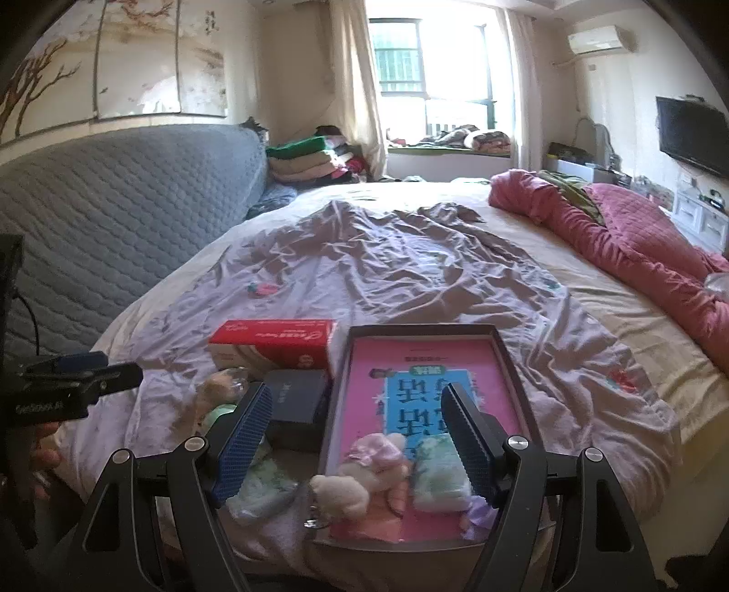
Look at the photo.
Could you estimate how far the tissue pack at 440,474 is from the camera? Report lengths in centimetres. Roughly 21.8 centimetres from the viewpoint.
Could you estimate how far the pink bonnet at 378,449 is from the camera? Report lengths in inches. 9.1 inches, roughly.
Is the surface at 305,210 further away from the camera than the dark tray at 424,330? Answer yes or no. yes
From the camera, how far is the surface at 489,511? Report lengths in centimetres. 17.7 centimetres or so.
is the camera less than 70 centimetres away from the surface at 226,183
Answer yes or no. no
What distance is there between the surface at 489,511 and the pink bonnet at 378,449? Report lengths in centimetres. approx 11.9 centimetres
